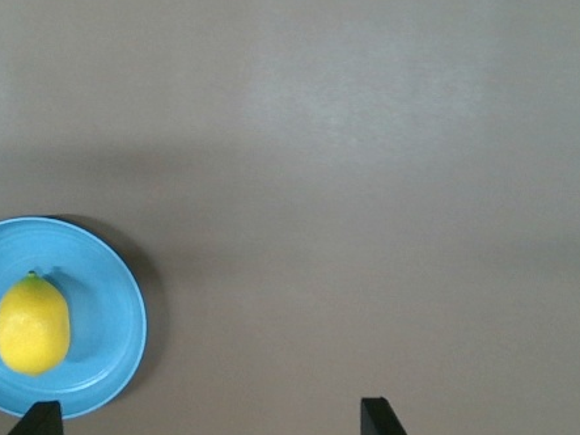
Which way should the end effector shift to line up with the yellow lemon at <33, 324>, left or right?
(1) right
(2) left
2
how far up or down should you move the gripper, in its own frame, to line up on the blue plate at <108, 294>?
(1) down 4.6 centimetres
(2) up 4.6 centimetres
1
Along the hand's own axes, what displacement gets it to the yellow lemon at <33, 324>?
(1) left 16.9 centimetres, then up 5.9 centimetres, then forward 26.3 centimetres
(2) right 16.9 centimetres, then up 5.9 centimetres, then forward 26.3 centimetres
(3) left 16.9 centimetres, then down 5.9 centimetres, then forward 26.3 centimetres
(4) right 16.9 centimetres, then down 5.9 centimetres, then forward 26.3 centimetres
3
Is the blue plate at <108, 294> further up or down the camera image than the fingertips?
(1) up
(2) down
1
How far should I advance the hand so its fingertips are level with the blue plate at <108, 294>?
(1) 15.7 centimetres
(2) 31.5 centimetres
2
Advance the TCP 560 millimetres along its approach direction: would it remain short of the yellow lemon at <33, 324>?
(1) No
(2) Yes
1
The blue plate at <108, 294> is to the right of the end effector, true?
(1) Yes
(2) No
2
